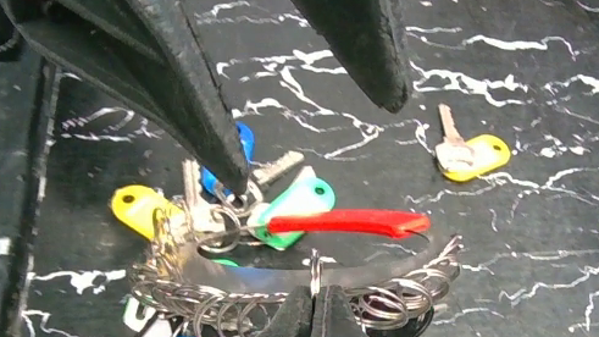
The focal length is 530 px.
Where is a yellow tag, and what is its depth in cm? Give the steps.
Location: (136, 203)
Endpoints: (130, 228), (156, 192)
Size in the image = sqrt((156 - 130)^2 + (228 - 192)^2) = 44 px
Physical size ≈ 2.2 cm
Distance from the camera = focal length * physical size / size in the image = 530 * 2.2 / 44 = 26.5 cm
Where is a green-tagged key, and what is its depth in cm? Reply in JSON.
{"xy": [309, 198], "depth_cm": 26.9}
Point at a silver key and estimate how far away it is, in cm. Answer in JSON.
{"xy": [455, 154], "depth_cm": 30.5}
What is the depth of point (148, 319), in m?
0.226
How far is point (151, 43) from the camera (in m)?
0.123
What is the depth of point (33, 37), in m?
0.142
